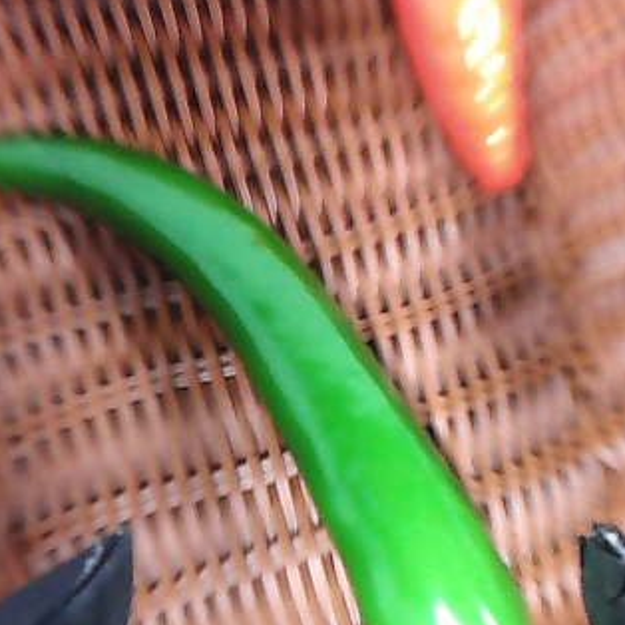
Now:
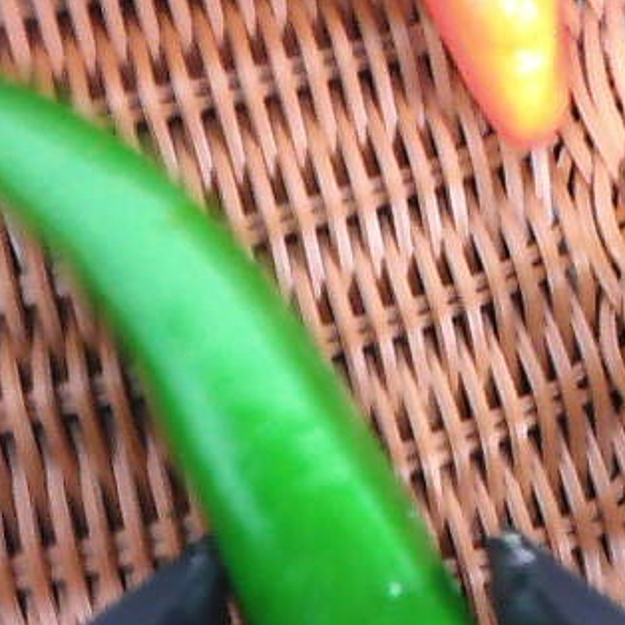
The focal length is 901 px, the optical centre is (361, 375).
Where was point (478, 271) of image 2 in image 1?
[468, 280]
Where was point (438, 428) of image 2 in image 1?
[443, 394]
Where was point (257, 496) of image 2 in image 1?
[334, 426]
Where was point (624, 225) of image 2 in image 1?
[567, 247]
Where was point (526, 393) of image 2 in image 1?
[505, 367]
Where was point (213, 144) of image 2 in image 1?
[277, 192]
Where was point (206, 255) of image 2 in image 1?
[292, 267]
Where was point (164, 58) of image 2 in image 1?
[241, 132]
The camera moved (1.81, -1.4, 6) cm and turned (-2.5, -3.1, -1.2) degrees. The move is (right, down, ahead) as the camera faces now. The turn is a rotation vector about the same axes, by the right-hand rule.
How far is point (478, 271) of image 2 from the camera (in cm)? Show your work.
Match in image 1: (468, 280)
Lens distortion: small
Corrected for the turn = (468, 280) rotated by (2.5, 3.1, 1.2) degrees = (521, 242)
Shift in x = 521 - 478 = 43 px
Pixels from centre = 521 - 361 = 160 px
Depth = (focal length * move right - pixels from centre * move ahead) / shift = (901 * 1.81 - 160 * 6) / 43 = (1630.81 - 960) / 43 = 670.81 / 43 = 15.6 cm
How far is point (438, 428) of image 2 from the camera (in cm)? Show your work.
Match in image 1: (443, 394)
Lens distortion: small
Corrected for the turn = (443, 394) rotated by (2.5, 3.1, 1.2) degrees = (492, 357)
Shift in y = 357 - 428 = -71 px
Pixels from centre = 357 - 375 = -18 px
Depth = (focal length * move down - pixels from centre * move ahead) / shift = (901 * (-1.4) - (-18) * 6) / (-71) = (-1261.4 - (-108)) / (-71) = -1153.4 / (-71) = 16.2 cm
